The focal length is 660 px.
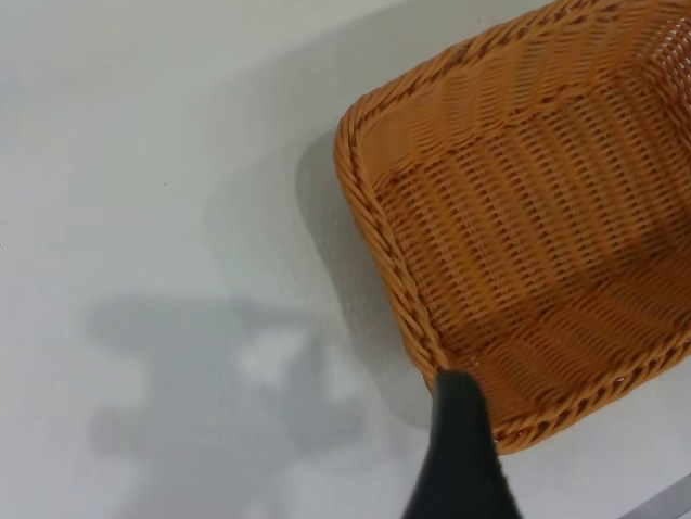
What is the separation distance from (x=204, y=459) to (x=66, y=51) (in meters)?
0.260

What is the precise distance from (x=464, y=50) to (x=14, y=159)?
267 millimetres

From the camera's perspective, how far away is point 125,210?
407 millimetres

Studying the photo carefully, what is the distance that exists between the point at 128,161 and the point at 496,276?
243mm

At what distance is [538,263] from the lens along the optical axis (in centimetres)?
44.2

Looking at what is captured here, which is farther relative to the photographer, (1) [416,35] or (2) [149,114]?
(1) [416,35]

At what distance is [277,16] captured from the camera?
44.0cm

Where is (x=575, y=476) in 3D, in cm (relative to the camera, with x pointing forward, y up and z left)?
(44.6, -14.6, -15.4)

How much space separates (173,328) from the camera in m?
0.405

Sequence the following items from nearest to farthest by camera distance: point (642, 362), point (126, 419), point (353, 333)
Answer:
1. point (642, 362)
2. point (126, 419)
3. point (353, 333)

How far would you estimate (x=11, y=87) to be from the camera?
15.80 inches

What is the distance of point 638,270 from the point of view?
452 millimetres

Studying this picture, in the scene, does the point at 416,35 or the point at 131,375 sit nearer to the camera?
the point at 131,375

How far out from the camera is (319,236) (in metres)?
0.429

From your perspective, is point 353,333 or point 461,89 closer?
point 461,89

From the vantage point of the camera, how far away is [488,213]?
1.438 ft

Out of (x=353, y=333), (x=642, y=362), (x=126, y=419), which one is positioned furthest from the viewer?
(x=353, y=333)

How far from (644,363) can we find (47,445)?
13.29 inches

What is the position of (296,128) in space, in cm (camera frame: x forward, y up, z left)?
(43.4, 8.5, 3.2)

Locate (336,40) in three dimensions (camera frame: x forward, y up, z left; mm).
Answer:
(446, 146, 6)

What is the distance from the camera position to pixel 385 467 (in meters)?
0.420

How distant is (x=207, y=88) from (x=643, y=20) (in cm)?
27.9

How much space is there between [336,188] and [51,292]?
0.601 ft
